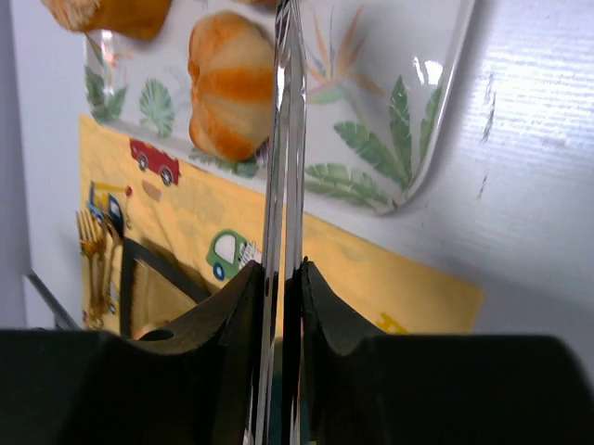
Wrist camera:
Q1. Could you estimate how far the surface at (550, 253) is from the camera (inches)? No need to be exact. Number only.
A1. 7

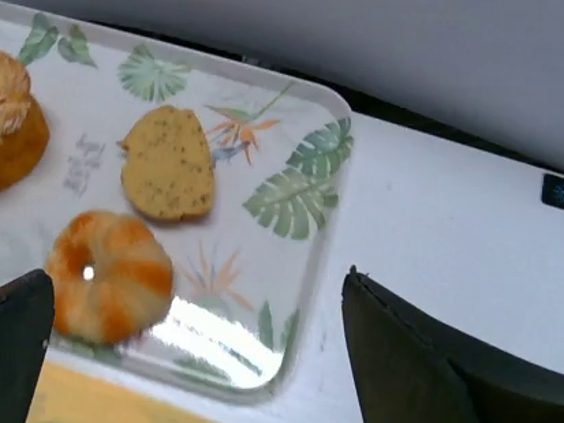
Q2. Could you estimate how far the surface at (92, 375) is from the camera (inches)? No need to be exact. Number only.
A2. 17

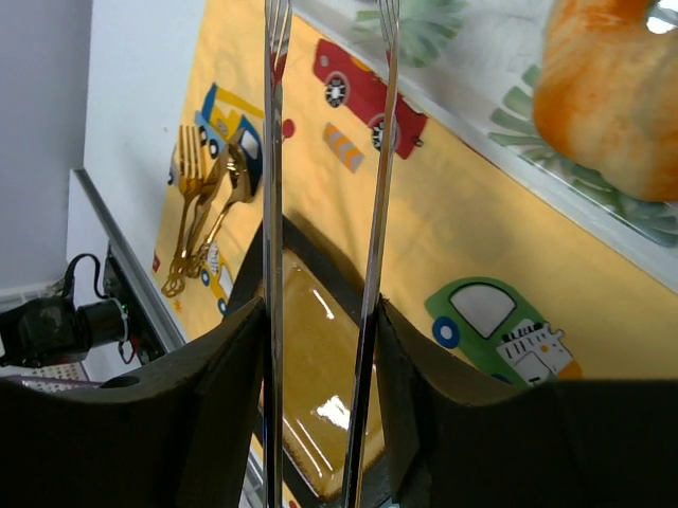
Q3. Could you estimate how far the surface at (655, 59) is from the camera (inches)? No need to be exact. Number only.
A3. 5

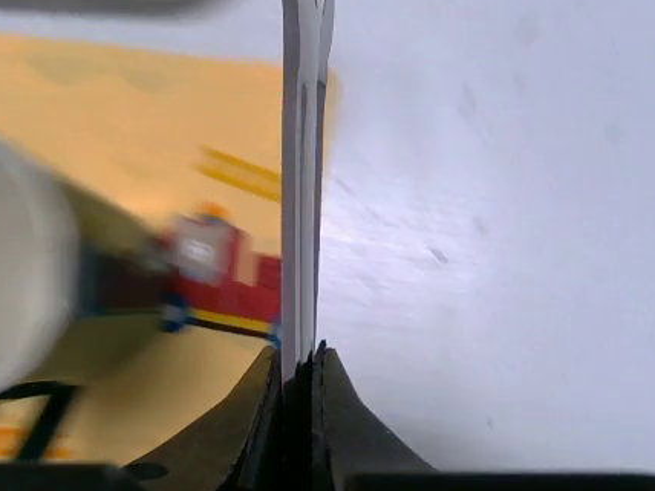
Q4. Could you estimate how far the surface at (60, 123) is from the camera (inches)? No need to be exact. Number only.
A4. 12

